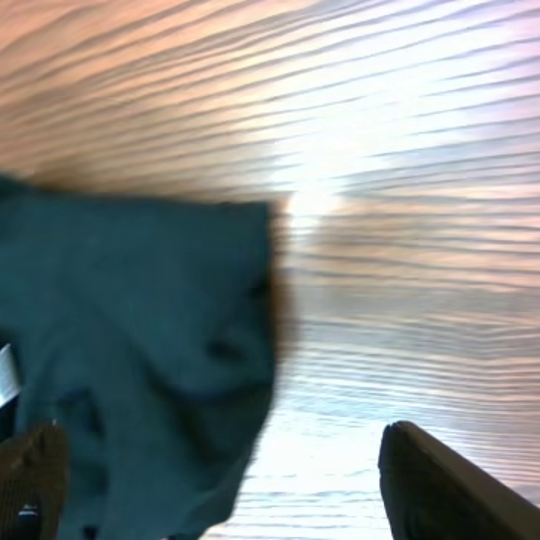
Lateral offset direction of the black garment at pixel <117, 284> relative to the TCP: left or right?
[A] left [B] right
[A] left

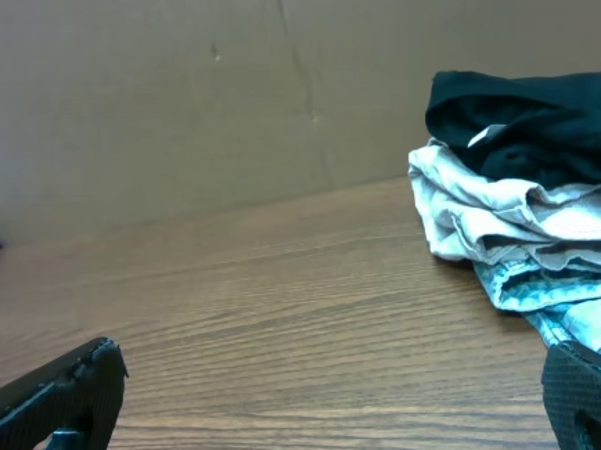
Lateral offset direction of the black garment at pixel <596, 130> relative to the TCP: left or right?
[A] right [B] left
[A] right

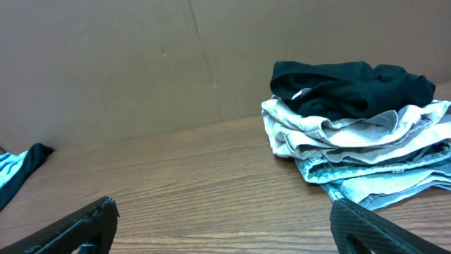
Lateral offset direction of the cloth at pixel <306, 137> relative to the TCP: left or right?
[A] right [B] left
[A] right

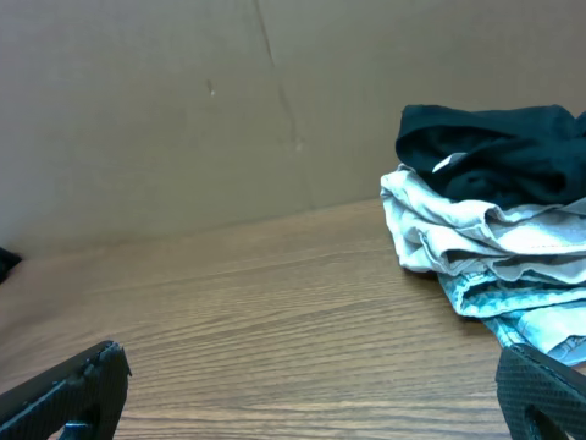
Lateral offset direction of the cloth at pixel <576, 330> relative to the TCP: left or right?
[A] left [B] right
[B] right

